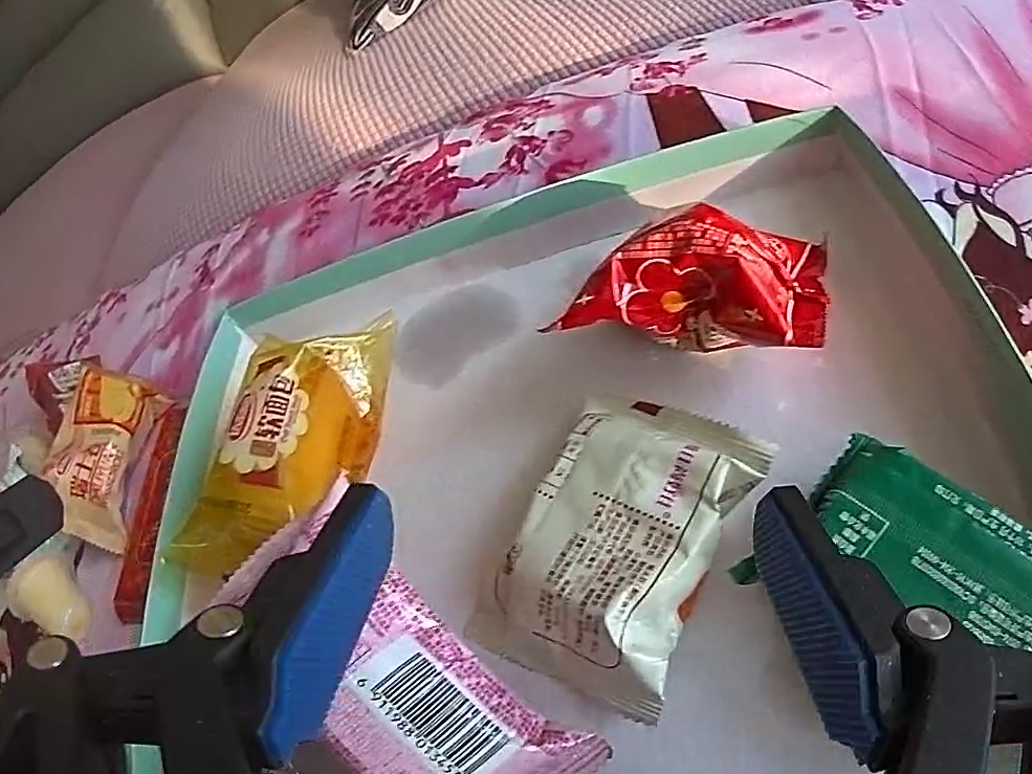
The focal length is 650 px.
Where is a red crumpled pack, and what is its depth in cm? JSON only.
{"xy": [697, 279], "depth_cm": 18.3}
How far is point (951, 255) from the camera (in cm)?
17.0
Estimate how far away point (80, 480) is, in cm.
23.9
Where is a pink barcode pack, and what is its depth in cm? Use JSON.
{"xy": [451, 715], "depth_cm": 12.9}
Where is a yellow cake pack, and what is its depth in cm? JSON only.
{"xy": [287, 433], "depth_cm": 18.9}
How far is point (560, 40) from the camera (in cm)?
40.2
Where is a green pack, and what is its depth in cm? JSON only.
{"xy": [948, 525], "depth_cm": 12.7}
